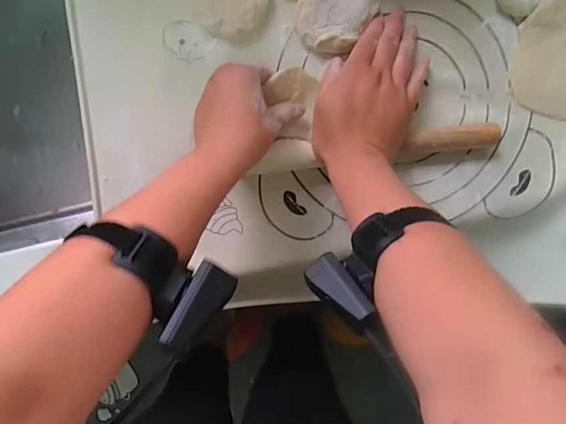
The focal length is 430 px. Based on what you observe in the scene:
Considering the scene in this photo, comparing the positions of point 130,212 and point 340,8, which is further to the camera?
point 340,8

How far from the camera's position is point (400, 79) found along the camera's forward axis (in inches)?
17.47

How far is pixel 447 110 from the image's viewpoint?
502mm

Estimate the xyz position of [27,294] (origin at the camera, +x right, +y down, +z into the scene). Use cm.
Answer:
(-15.1, 4.9, 24.6)

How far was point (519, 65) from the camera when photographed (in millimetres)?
501

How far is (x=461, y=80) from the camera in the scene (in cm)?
50.3

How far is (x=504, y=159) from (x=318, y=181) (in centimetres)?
21.2

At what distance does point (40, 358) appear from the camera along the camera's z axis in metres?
0.226

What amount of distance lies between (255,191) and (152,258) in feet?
0.715

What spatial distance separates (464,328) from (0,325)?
0.268 m

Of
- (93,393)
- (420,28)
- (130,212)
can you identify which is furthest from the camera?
(420,28)

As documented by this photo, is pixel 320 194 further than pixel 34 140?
No

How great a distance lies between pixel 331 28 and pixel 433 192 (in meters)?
0.208

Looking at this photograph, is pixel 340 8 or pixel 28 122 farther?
pixel 28 122

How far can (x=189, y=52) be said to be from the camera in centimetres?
47.6

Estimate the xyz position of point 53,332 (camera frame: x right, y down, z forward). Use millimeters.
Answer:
(-130, 68, 235)

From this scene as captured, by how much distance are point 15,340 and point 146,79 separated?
33.3 cm

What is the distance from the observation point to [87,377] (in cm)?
25.0

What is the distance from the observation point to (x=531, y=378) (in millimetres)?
229

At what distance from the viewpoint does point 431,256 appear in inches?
11.82

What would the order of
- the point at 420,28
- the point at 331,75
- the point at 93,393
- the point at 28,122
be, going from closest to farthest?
the point at 93,393
the point at 331,75
the point at 420,28
the point at 28,122

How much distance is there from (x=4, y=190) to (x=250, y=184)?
423 mm

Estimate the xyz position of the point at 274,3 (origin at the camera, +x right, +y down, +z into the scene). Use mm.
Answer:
(-10, -219, 481)
